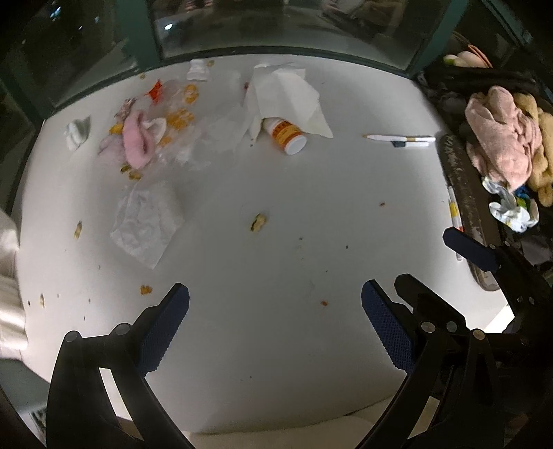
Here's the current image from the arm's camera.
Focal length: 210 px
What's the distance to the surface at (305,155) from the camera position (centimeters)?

I'd say 33.7cm.

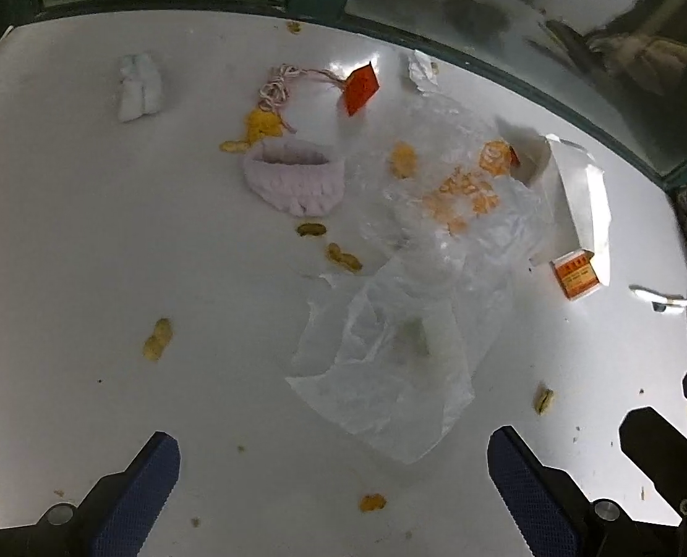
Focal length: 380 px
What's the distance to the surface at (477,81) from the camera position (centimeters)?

I'd say 49.9cm.

